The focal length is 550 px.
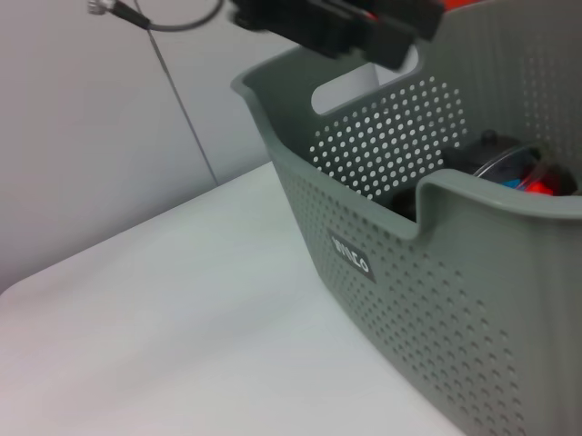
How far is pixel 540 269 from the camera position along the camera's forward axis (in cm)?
18.1

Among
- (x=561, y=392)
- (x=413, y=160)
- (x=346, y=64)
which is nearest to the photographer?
(x=561, y=392)

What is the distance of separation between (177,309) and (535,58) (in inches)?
15.55

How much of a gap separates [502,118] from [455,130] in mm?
43

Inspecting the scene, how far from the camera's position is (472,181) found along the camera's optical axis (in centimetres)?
18.3

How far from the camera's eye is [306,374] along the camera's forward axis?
0.408 meters

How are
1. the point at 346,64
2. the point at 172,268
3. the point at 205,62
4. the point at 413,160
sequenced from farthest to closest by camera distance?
the point at 205,62
the point at 172,268
the point at 413,160
the point at 346,64

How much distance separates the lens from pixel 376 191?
53.3cm

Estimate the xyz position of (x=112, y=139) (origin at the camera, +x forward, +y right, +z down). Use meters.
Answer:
(0.705, -0.234, -0.103)

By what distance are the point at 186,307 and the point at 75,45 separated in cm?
34.4

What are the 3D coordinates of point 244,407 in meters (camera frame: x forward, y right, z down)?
(0.402, -0.038, 0.136)

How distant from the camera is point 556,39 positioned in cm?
44.4

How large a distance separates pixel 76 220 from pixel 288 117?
0.400 m

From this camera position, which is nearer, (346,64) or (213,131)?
(346,64)

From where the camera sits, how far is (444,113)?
524 millimetres

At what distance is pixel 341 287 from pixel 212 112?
0.406 metres

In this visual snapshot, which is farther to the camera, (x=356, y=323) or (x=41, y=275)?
(x=41, y=275)

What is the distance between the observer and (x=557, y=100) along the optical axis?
1.541ft

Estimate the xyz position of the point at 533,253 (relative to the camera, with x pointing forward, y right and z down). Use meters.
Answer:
(0.179, 0.076, 0.011)

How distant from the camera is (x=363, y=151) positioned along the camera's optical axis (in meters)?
0.508

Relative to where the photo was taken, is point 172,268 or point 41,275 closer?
point 172,268

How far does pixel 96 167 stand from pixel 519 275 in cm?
62.5

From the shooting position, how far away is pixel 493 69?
1.649 feet
